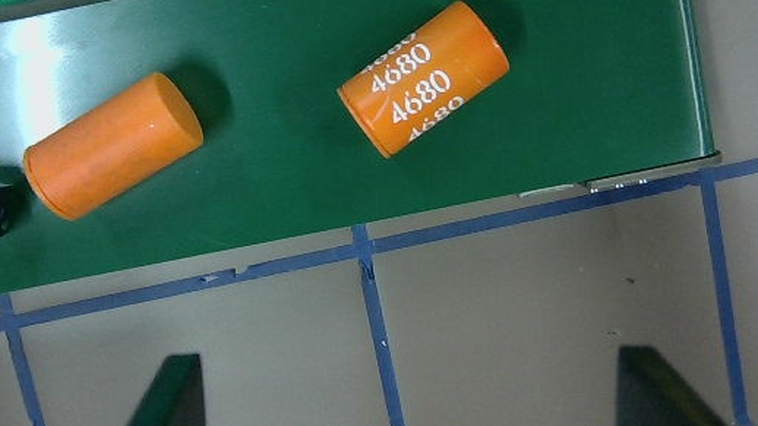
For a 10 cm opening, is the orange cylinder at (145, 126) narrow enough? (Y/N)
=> Y.
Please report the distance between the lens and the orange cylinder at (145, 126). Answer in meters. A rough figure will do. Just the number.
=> 0.35
